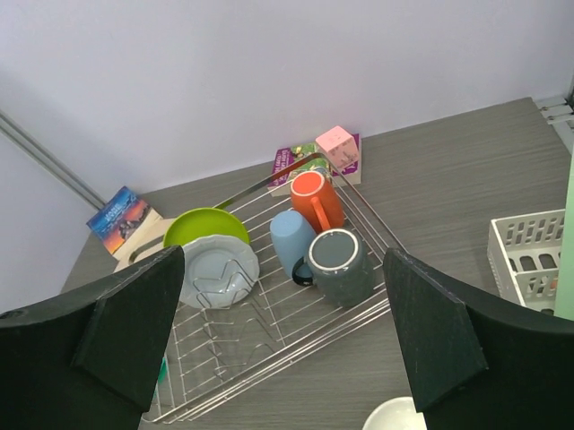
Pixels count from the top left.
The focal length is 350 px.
(1) How much lateral travel brings the tool tip in line with the orange mug at (316, 201) (centimeters)?
Solution: right: 4.5
(2) How far must the end effector move forward until its tips are level with the orange mug at (316, 201) (centimeters)? Leave out the unit.
Solution: 28.7
(3) How far does the light blue cup at (293, 235) sit from the gripper fingertips (centimeters)? Leave out the unit.
Solution: 36.4
